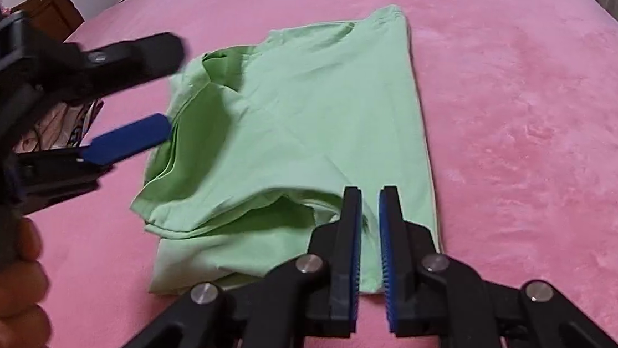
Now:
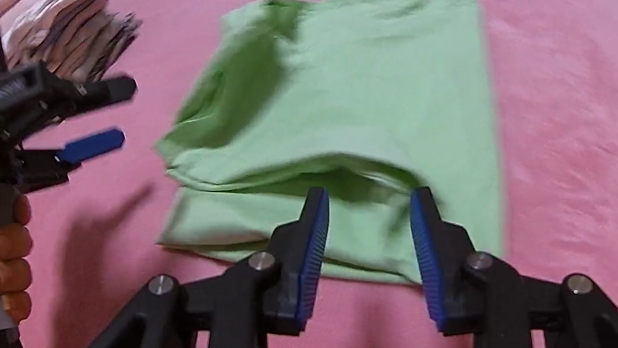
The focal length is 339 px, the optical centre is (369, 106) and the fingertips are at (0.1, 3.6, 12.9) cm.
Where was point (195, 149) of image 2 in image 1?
[166, 203]
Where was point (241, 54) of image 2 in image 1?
[188, 111]
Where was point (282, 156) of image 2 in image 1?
[236, 197]
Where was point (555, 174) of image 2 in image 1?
[487, 170]
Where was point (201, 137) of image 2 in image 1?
[169, 191]
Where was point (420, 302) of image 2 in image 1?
[377, 310]
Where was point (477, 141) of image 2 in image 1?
[407, 153]
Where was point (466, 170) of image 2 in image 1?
[399, 182]
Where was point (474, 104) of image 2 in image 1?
[402, 118]
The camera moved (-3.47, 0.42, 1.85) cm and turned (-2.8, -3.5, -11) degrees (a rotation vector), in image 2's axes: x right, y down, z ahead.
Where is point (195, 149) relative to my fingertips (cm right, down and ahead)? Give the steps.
In image 1: (166, 203)
Lens distortion: too large to triangulate
Depth by eye ≈ 25.8 cm
Right of the camera ≈ -14.7 cm
Down from the camera ≈ 3.6 cm
Offset = (right, down, depth) - fingertips = (-14.7, 3.6, 25.8) - (0.1, 3.6, 12.9) = (-14.8, 0.0, 12.9) cm
Would closing now pinch that exact spot? no
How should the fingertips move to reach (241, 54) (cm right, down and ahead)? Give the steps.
In image 1: (188, 111)
Lens distortion: too large to triangulate
Depth by eye ≈ 25.9 cm
Right of the camera ≈ -10.3 cm
Down from the camera ≈ -4.2 cm
Offset = (right, down, depth) - fingertips = (-10.3, -4.2, 25.9) - (0.1, 3.6, 12.9) = (-10.4, -7.8, 13.0) cm
Would closing now pinch that exact spot? no
